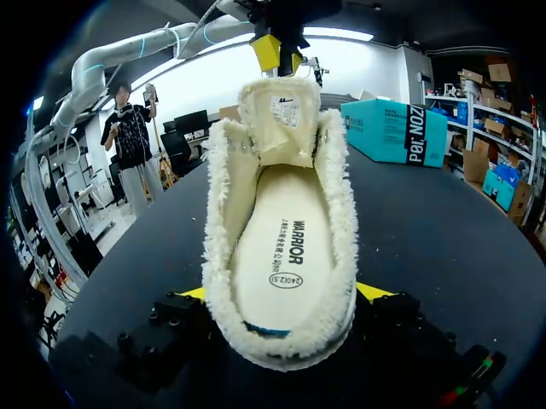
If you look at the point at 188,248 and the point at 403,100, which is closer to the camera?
the point at 188,248

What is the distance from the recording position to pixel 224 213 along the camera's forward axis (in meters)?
0.092

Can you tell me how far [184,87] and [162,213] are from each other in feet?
11.788

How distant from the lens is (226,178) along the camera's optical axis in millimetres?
92

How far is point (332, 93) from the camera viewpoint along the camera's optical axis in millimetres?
2487

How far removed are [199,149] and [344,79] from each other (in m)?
2.678

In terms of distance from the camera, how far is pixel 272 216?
4.50 inches

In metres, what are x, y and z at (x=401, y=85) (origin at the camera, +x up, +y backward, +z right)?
(2.525, -2.175, 2.244)

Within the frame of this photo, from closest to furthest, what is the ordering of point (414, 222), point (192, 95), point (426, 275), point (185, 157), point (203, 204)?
point (426, 275) → point (414, 222) → point (203, 204) → point (185, 157) → point (192, 95)

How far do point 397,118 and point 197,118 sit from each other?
3.044 m

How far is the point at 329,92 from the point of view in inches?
97.71

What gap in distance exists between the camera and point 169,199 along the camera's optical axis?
0.910 ft

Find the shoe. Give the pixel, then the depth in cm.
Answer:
[287, 341], 5.4 cm

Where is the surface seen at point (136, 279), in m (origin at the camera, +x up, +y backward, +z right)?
(-0.061, -0.123, -0.146)

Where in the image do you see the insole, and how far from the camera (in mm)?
(287, 255), 93 mm

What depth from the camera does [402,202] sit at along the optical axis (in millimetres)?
200

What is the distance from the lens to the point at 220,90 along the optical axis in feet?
8.172

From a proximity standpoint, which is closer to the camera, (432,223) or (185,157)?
(432,223)

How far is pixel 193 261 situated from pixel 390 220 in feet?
0.665
